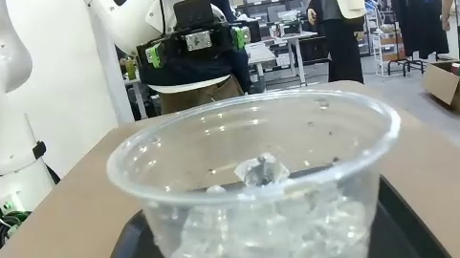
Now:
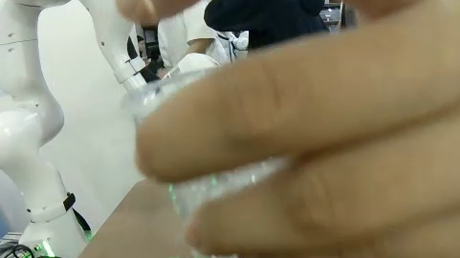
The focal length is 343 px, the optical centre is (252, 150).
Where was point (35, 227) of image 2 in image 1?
[4, 181]
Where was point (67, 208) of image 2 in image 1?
[37, 157]
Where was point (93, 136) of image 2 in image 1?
[67, 111]
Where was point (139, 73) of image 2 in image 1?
out of view
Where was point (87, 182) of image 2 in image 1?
[65, 160]
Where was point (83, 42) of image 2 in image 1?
[52, 15]
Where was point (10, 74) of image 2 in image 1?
out of view
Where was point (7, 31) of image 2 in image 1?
out of view
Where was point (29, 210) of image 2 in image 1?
out of view
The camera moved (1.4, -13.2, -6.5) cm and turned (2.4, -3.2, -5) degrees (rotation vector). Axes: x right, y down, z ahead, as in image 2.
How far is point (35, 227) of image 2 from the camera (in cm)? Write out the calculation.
Same point in image 1: (4, 181)
Lens distortion: too large to triangulate
Estimated depth: about 66.0 cm
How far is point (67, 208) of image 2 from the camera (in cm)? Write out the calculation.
Same point in image 1: (37, 157)
Lens distortion: too large to triangulate
Estimated depth: about 69.5 cm
